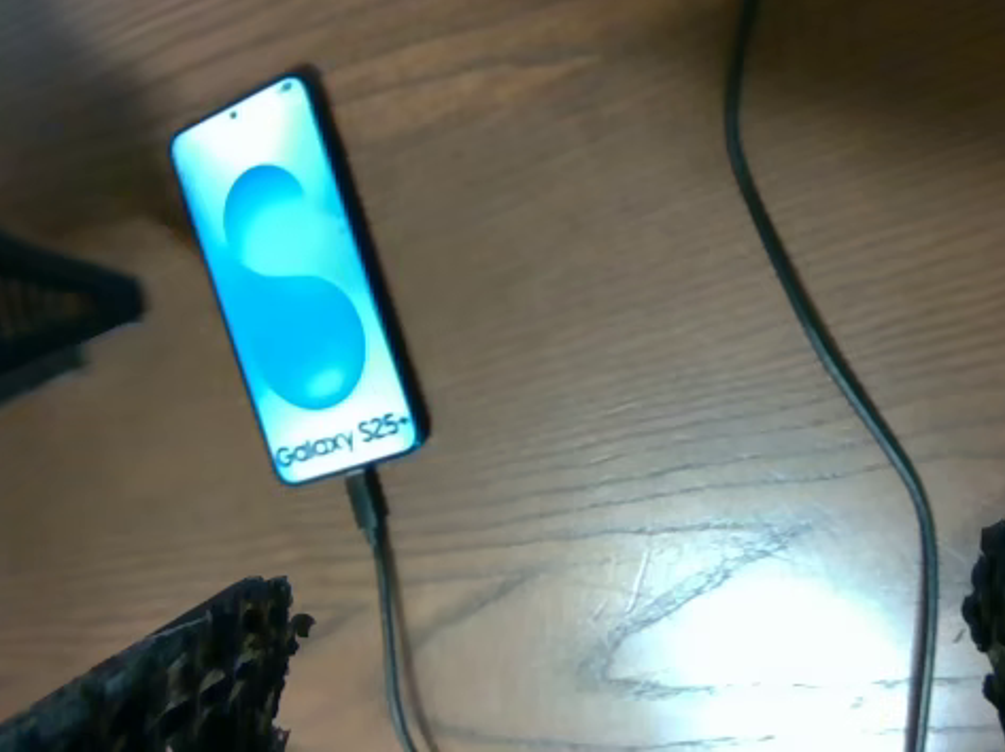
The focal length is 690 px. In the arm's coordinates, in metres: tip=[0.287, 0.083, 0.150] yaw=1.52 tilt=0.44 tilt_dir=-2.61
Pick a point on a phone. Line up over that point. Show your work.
Phone: pixel (270, 198)
Spot straight below the gripper: (716, 435)
Offset right in the image ≈ -0.181 m
Offset up in the image ≈ 0.091 m
Image right, in the arm's axes = (cos(yaw), sin(yaw)) = (cos(1.52), sin(1.52)) = (0.051, 0.999)
Image up, in the arm's axes = (-sin(yaw), cos(yaw)) = (-0.999, 0.051)
Move = offset right × image right + offset up × image up = -0.181 × (0.051, 0.999) + 0.091 × (-0.999, 0.051) = (-0.100, -0.176) m
Target = tip + move = (0.287, 0.083) + (-0.100, -0.176) = (0.187, -0.093) m
Distance to move = √((-0.100)² + (-0.176)²) = 0.202 m
Already lined up (within 0.02 m)? 0.202 ≥ 0.02, so no
